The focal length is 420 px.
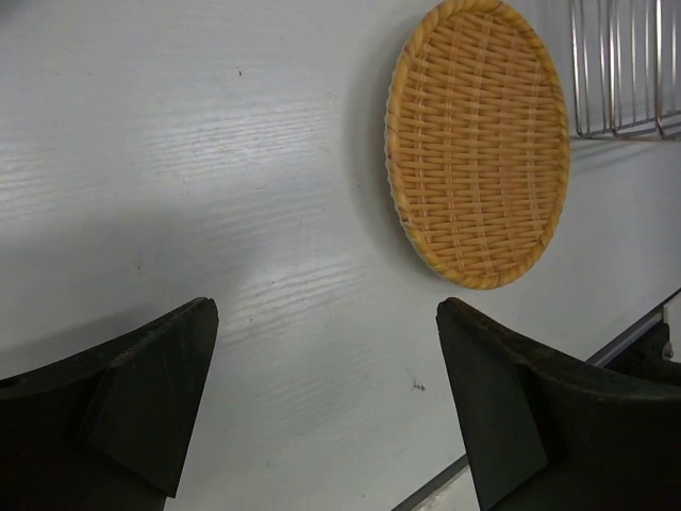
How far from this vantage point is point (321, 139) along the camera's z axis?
211 millimetres

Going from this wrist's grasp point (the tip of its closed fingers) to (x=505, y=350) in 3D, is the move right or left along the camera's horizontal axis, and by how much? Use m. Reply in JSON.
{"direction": "right", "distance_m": 0.043}

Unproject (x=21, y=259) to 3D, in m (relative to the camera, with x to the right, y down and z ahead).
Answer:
(-0.113, -0.001, 0.145)

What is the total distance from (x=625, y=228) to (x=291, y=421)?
39.4 centimetres

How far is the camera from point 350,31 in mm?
217

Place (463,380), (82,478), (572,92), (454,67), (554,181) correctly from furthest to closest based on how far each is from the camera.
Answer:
(572,92) → (554,181) → (454,67) → (463,380) → (82,478)

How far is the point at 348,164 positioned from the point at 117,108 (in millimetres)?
109

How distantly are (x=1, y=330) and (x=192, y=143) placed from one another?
0.319ft

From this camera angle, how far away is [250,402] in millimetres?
197

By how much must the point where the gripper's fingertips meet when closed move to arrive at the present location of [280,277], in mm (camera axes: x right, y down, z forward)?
(-25, -9, 53)

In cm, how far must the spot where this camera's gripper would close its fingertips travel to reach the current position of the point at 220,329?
6.4

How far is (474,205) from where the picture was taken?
10.51 inches

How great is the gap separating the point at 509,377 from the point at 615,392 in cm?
2.6

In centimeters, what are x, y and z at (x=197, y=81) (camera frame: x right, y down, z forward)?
(-6.2, -7.6, 17.5)

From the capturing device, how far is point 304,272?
0.689 ft

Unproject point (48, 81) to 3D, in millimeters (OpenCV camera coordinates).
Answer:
(-105, -64, 146)

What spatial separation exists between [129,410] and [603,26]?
1.526 ft

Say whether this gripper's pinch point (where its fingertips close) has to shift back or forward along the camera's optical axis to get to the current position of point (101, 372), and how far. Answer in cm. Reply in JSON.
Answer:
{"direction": "back", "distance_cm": 6.5}

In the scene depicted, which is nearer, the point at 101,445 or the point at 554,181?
the point at 101,445

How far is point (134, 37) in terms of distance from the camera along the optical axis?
0.160 m

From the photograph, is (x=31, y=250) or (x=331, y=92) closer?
(x=31, y=250)

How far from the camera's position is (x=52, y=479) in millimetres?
69

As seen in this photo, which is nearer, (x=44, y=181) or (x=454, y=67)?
(x=44, y=181)

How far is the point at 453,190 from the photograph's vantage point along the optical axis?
0.257 m

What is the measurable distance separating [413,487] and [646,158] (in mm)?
417

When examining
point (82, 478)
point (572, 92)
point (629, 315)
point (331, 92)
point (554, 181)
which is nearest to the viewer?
point (82, 478)

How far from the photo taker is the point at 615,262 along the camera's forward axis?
0.411m
